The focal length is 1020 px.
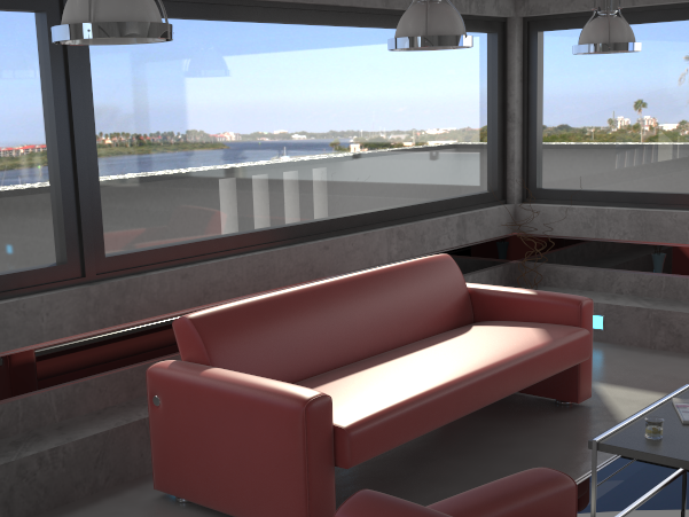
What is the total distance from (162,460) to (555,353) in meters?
2.23

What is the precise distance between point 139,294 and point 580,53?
290 centimetres

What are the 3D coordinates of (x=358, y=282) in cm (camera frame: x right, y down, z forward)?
(8, 14, 572)

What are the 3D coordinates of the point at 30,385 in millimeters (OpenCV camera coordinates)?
(-1560, 632, 4986)

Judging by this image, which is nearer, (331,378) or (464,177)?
(331,378)

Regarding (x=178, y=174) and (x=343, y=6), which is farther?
(x=343, y=6)

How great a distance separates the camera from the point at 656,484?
4891 mm

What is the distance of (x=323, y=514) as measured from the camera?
4266 millimetres

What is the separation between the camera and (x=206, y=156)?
599cm

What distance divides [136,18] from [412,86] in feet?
14.6

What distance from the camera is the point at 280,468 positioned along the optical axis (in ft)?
14.0

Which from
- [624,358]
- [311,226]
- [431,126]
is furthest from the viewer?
[431,126]

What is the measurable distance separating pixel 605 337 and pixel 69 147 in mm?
4353

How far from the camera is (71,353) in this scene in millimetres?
5166

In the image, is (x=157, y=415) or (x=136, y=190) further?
(x=136, y=190)

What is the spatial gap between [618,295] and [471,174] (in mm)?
1486

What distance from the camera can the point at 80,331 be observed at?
5199mm

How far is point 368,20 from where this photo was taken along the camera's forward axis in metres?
6.97

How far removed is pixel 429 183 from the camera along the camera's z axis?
25.5 feet

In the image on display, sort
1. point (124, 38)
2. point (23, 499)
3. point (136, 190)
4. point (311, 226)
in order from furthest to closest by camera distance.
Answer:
point (311, 226) → point (136, 190) → point (23, 499) → point (124, 38)

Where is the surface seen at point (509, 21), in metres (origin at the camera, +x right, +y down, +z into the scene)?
(1.32, -1.90, 8.28)

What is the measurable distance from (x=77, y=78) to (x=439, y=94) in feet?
11.0

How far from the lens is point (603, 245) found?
26.3ft
